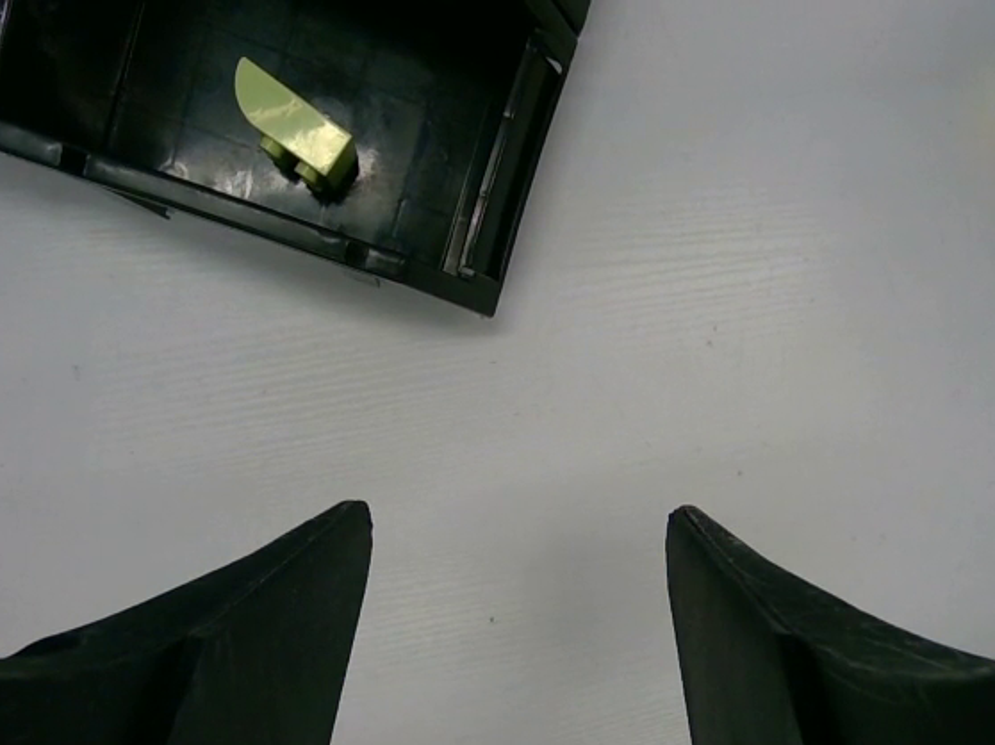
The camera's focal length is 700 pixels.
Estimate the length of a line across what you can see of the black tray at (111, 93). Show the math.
Physical size ≈ 17.4 cm
Opposite edges: (25, 157), (537, 157)
Size in pixels = 537 - 25 = 512 px
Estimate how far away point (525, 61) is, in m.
0.266
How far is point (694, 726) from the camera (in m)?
0.119
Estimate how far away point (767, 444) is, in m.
0.354
